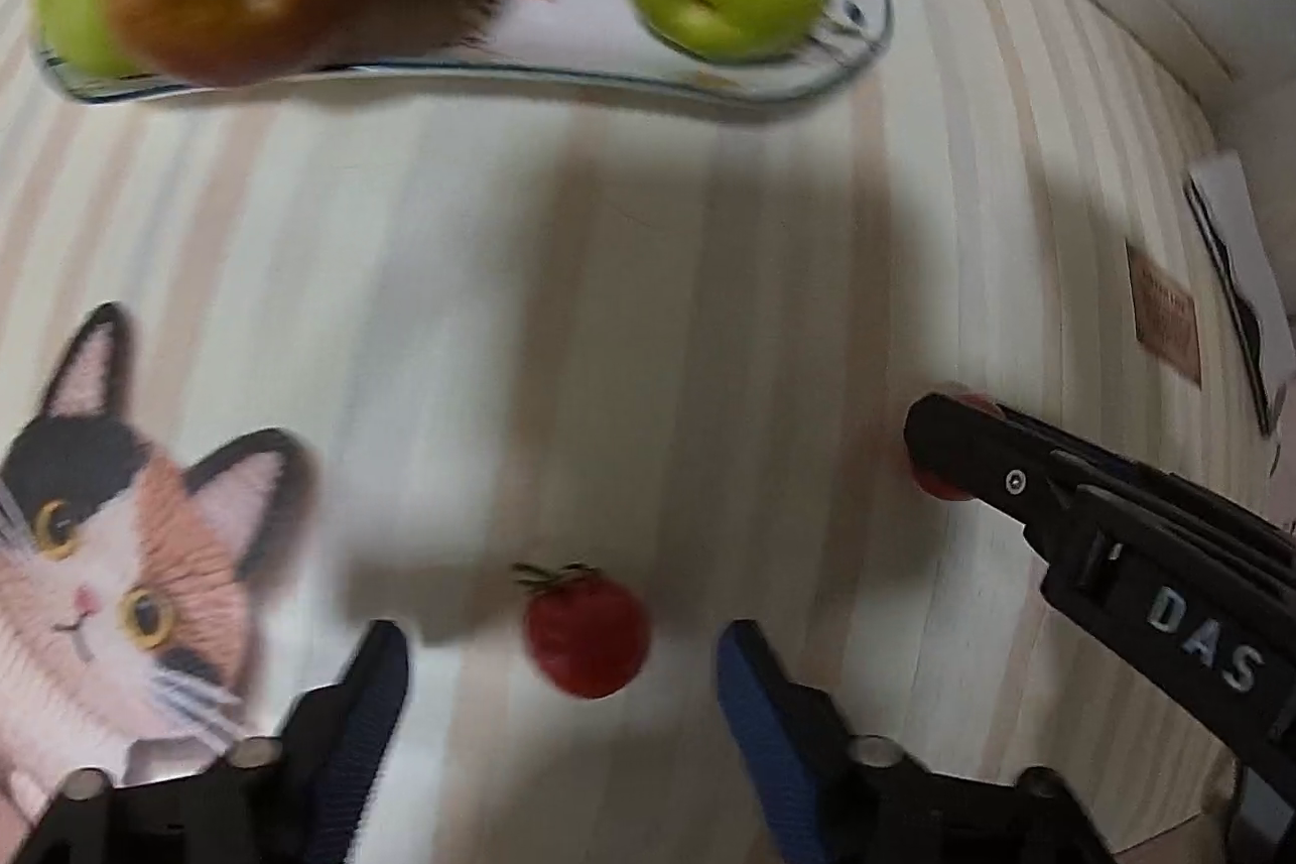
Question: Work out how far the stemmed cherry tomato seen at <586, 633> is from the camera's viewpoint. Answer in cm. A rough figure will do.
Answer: Roughly 12 cm.

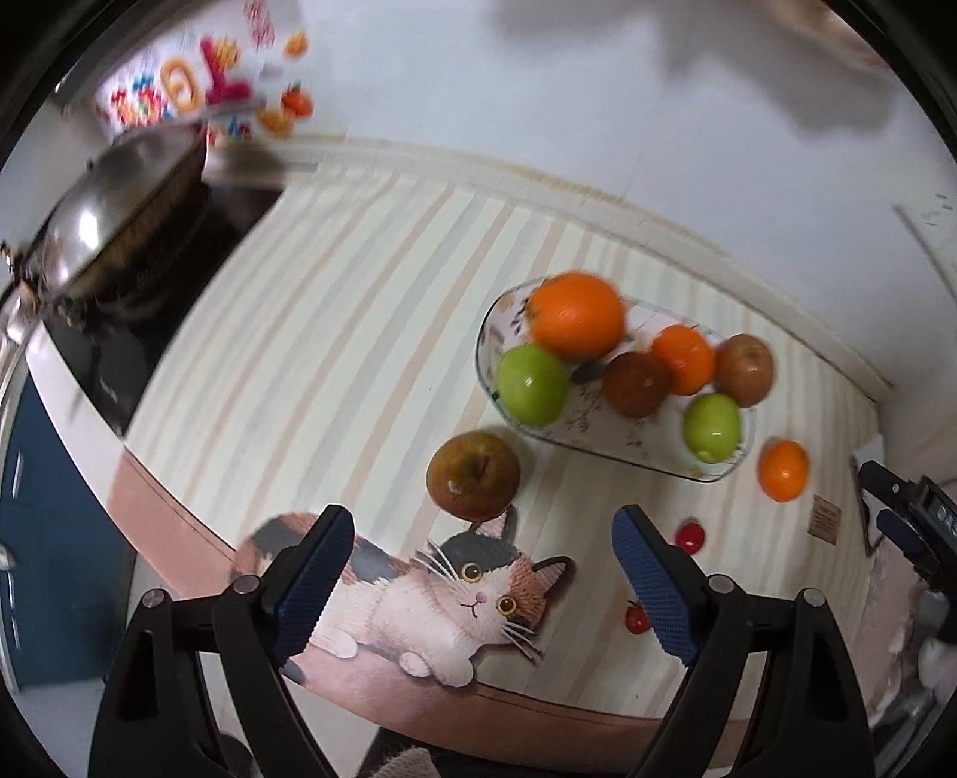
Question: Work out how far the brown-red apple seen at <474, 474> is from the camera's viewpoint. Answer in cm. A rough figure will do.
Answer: Roughly 24 cm.

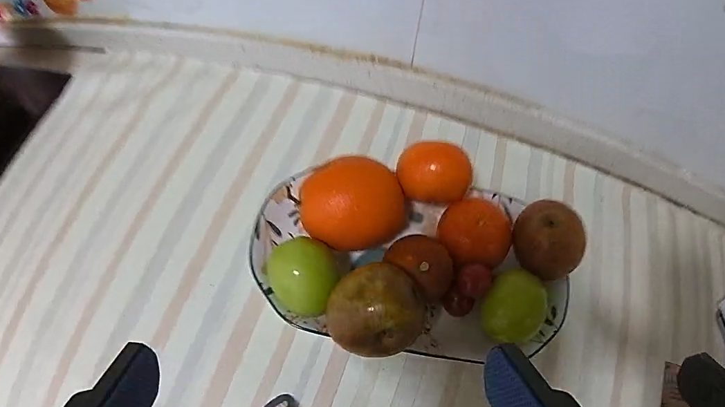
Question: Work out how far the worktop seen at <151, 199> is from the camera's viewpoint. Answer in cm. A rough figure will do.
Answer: Roughly 40 cm.

